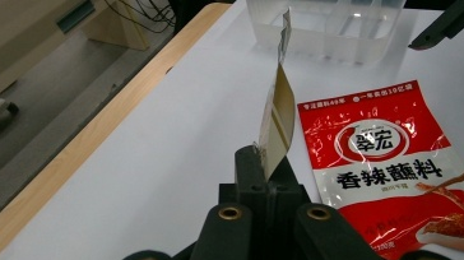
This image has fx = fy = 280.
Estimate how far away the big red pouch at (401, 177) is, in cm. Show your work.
True size: about 15.4 cm
Edge pixels: (320, 194), (463, 165)
Size in pixels = sqrt((463 - 320)^2 + (194 - 165)^2) = 146 px
Depth = focal length * true size / size in pixels = 280 * 15.4 / 146 = 29.5 cm
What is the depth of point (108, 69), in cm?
166.5
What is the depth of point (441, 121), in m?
0.34
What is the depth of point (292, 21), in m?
0.53
